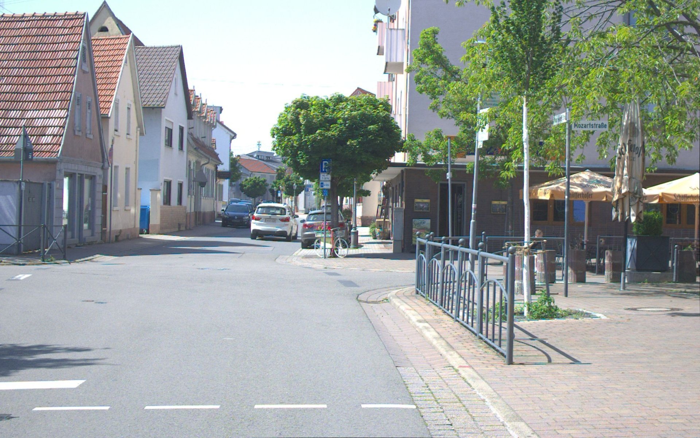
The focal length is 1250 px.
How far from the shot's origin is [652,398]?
30.0ft

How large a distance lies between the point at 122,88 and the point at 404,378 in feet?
121

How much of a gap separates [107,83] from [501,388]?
114 feet

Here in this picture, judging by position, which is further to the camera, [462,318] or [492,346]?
[462,318]

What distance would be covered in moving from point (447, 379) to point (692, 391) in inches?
81.7

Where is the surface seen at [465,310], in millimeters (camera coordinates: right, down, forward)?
(1597, 1288, 16939)

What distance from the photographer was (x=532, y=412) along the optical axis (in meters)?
8.75

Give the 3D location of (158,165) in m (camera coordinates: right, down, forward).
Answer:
(-8.74, -2.26, 57.82)

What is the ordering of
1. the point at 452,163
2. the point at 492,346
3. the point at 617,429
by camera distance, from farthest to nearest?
the point at 452,163
the point at 492,346
the point at 617,429

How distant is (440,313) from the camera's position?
662 inches

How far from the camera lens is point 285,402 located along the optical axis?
9240 millimetres

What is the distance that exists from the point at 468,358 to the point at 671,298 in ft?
29.4

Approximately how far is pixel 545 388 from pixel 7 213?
86.6 ft

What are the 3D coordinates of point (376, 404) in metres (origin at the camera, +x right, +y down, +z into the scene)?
(0.21, 1.36, 9.02)

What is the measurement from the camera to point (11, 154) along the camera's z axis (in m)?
38.0

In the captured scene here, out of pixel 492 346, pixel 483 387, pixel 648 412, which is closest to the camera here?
pixel 648 412

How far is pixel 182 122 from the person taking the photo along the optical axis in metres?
60.7

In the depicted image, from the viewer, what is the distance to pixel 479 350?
12314mm

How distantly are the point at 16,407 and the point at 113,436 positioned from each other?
1505mm

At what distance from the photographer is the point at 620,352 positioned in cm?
1205

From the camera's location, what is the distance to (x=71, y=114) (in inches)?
1522

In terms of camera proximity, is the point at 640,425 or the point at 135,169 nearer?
the point at 640,425
